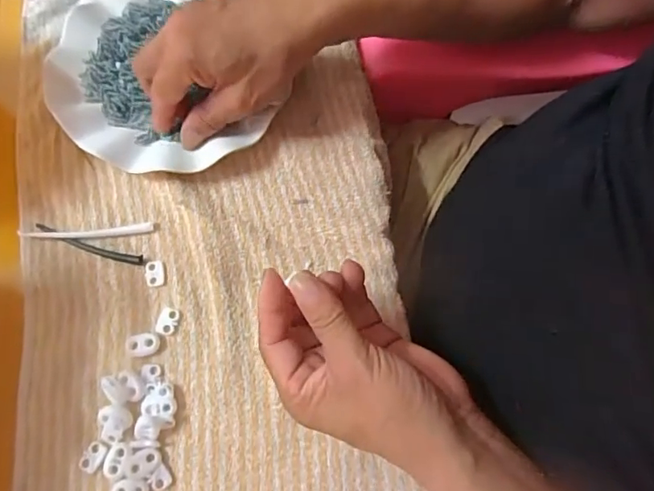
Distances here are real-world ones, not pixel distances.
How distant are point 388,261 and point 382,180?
6.7 centimetres

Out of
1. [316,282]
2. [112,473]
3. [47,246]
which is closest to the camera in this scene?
[316,282]

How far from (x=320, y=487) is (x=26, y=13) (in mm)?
444

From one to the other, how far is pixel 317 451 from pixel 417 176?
24.3 cm

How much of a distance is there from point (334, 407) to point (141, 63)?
0.873ft

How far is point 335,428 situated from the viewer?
0.28 m

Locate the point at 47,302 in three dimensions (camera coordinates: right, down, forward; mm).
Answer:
(-202, 41, 370)

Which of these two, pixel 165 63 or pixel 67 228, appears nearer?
pixel 165 63

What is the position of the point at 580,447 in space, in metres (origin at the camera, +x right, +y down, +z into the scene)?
(0.145, 0.115, 0.293)

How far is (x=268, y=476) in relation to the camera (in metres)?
0.33

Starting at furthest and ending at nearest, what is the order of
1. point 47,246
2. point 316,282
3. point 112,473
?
point 47,246 > point 112,473 > point 316,282

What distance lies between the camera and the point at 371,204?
38.7cm

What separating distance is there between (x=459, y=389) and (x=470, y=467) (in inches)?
1.71

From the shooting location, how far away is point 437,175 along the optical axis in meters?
0.45

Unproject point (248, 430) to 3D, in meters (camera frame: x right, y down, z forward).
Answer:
(-0.051, 0.121, 0.337)

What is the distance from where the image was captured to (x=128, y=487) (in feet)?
1.05

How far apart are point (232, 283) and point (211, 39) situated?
163 millimetres

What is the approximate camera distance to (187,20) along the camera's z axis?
1.052 feet

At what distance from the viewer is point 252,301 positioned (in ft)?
1.19

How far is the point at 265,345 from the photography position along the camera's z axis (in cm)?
29.4

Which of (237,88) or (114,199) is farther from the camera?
(114,199)

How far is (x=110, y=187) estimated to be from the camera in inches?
15.30
